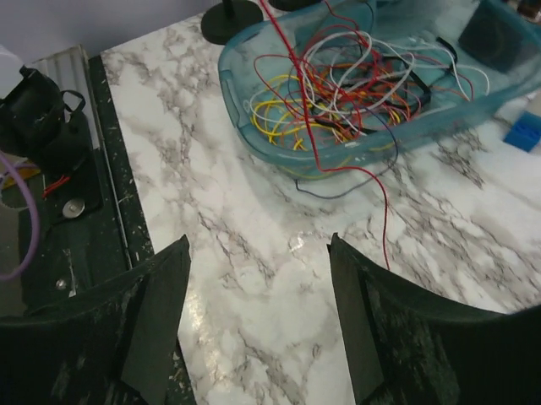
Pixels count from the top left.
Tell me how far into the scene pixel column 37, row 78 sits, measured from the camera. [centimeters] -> 36.1 cm
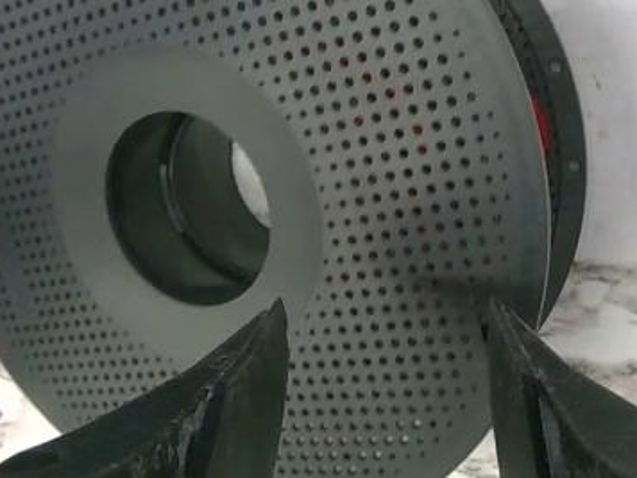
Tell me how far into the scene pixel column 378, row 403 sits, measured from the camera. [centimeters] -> 18.1 cm
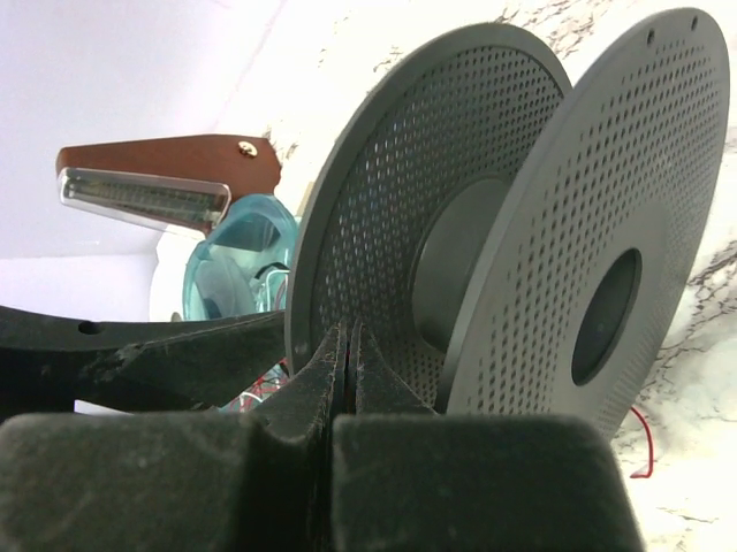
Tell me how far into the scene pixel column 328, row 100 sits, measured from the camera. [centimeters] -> 43.1 cm
